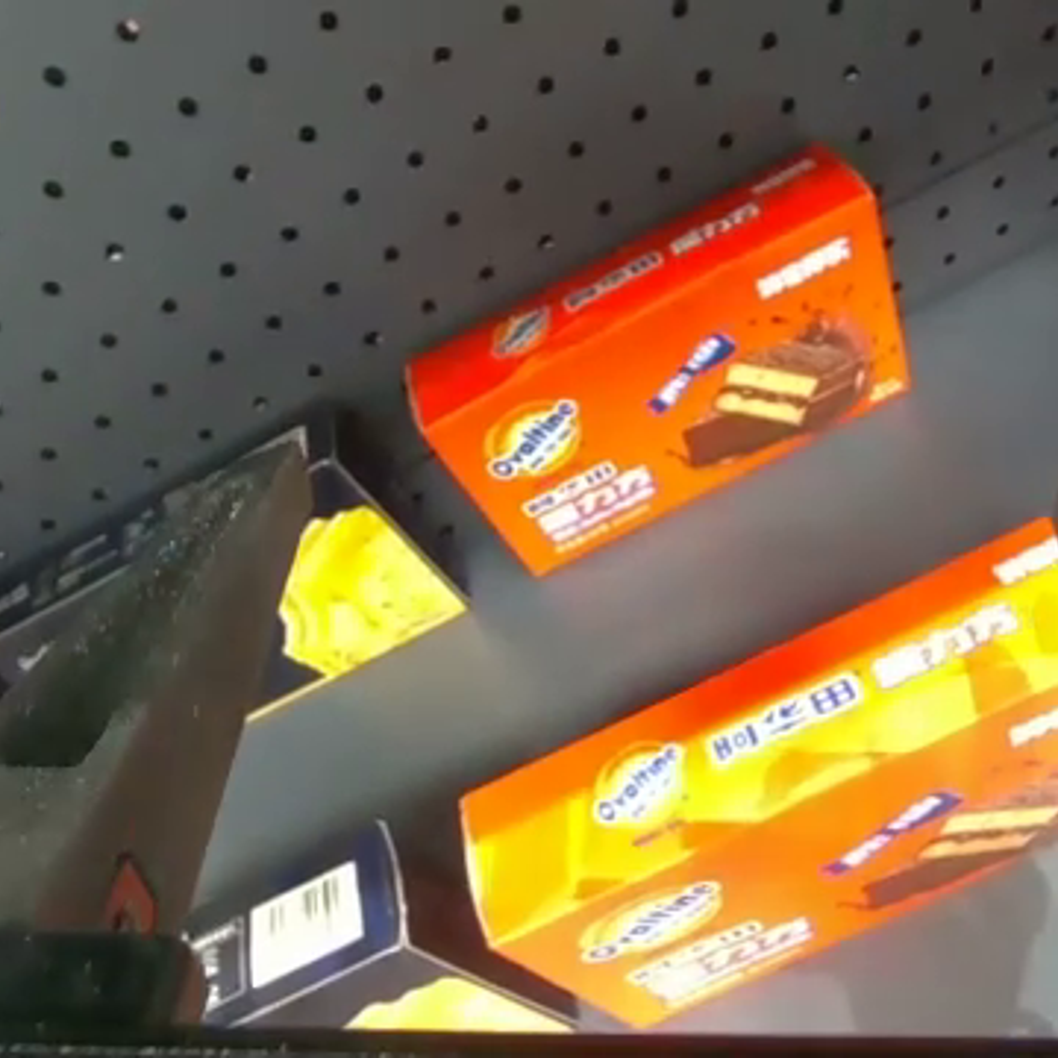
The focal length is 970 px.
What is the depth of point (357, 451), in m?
0.377
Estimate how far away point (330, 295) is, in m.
0.346
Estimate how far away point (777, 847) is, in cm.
22.2
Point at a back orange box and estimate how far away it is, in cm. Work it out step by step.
Location: (665, 368)
Edges: (453, 483), (890, 252)
Span in the image = √((890 − 453)² + (483 − 252)²) = 494 px
Physical span ≈ 17.9 cm
Distance from the camera = focal length × physical span ÷ span in the image = 970 × 17.9 ÷ 494 = 35.1 cm
